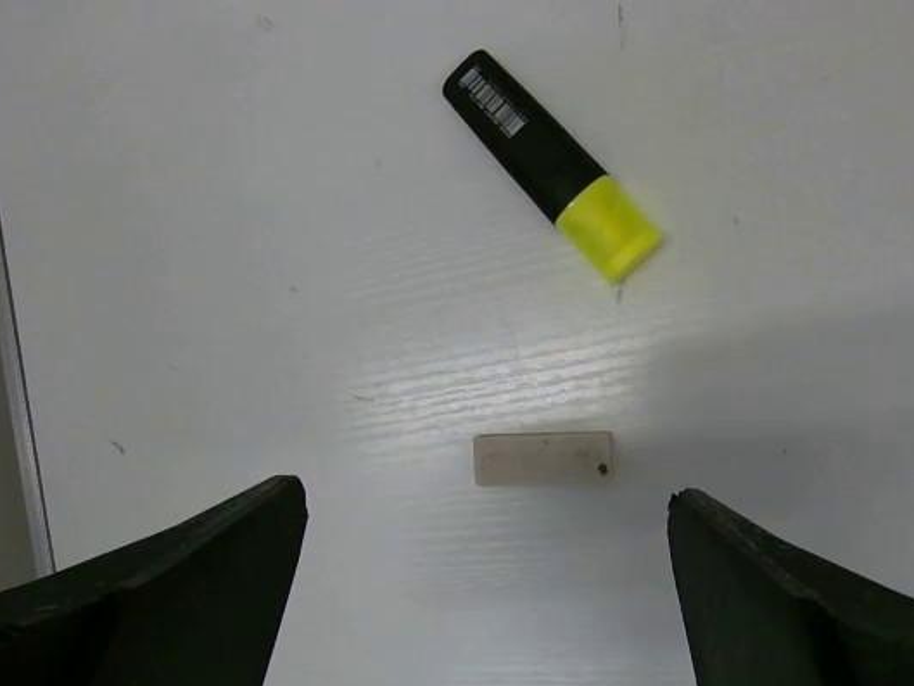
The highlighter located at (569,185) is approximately 26 mm in width.
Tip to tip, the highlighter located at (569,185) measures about 106 mm.
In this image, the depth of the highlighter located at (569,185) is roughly 254 mm.
